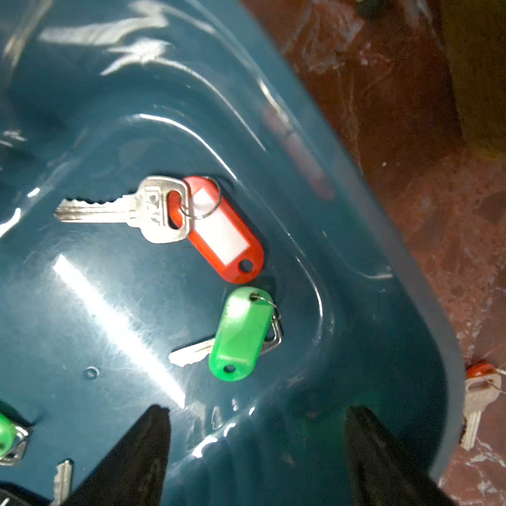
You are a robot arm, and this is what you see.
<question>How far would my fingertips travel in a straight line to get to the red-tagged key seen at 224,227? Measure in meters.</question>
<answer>Something like 0.067 m.</answer>
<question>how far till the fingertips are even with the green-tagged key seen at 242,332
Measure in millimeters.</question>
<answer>It's 35 mm.</answer>
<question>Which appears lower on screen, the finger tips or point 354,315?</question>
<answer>The finger tips are lower in the image.</answer>
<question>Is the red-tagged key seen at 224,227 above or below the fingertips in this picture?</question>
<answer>In the picture, the red-tagged key seen at 224,227 is above the fingertips.</answer>
